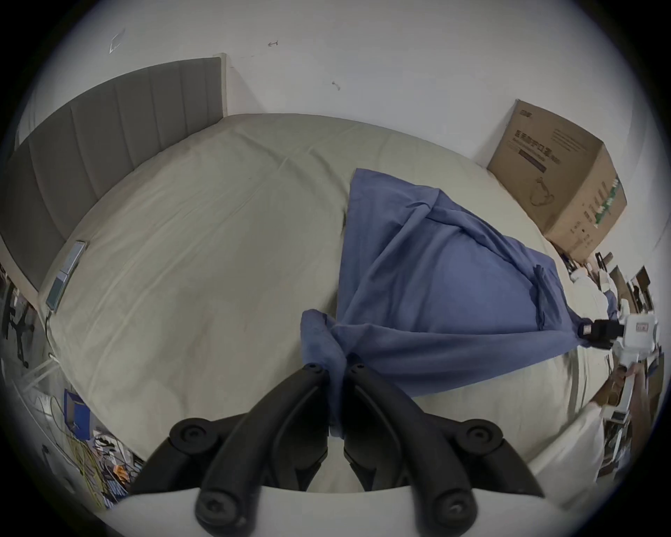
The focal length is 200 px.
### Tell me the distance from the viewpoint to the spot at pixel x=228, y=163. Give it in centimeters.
36.2 cm

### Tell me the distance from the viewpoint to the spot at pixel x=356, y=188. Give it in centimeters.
33.3 cm

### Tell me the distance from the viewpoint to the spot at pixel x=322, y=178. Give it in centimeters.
35.1 cm

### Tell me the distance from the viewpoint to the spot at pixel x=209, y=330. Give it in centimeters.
16.0 cm

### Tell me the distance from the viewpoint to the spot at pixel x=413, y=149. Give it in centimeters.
61.1 cm

